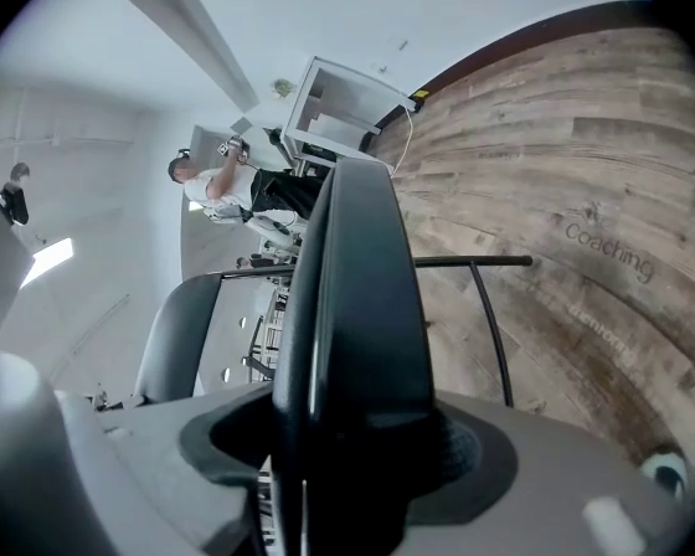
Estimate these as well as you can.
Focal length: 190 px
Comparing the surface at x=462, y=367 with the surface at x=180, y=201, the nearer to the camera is the surface at x=462, y=367.
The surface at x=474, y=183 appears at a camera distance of 55.5 cm.
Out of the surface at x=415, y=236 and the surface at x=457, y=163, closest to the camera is the surface at x=457, y=163.
